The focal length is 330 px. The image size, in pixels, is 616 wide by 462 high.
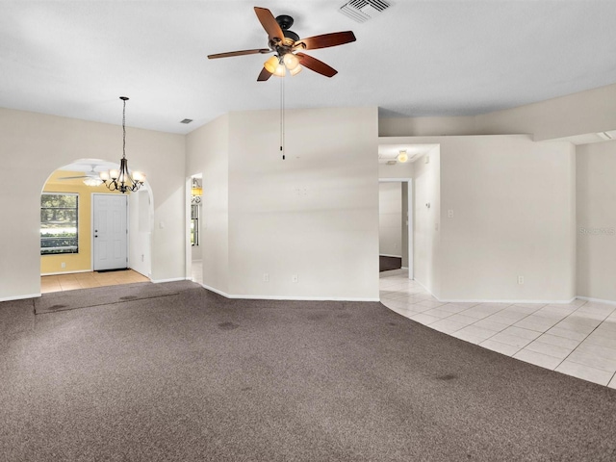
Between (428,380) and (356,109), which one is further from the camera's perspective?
(356,109)

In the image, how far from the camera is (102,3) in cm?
270

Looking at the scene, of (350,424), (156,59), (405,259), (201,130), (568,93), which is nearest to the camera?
(350,424)

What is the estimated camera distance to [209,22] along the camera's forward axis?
297cm

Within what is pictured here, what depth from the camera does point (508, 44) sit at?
11.0ft

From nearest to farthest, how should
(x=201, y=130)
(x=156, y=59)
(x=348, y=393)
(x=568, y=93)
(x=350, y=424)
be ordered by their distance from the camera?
(x=350, y=424), (x=348, y=393), (x=156, y=59), (x=568, y=93), (x=201, y=130)

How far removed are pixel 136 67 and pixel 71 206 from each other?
246 inches

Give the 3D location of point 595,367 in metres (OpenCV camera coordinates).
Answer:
(2.57, 1.22, 2.92)

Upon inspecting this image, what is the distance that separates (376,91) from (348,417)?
4.06 meters

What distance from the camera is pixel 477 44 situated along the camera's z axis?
3365mm

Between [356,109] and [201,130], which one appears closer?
[356,109]

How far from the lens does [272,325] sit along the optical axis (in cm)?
402

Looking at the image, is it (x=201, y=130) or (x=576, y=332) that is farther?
(x=201, y=130)

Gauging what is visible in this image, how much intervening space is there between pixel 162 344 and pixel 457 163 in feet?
16.0

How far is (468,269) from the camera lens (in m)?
5.20

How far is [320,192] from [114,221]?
6.69m

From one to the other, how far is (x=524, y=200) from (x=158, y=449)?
5.58 metres

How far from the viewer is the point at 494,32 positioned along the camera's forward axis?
313cm

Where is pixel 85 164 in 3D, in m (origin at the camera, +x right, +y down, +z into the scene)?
(-5.17, -1.55, 7.57)

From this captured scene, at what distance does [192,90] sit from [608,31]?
4.70 metres

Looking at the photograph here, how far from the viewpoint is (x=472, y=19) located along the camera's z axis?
9.66ft

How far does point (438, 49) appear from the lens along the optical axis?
3.46 m

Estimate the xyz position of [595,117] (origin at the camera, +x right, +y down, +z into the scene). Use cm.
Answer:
(398, -157, 452)
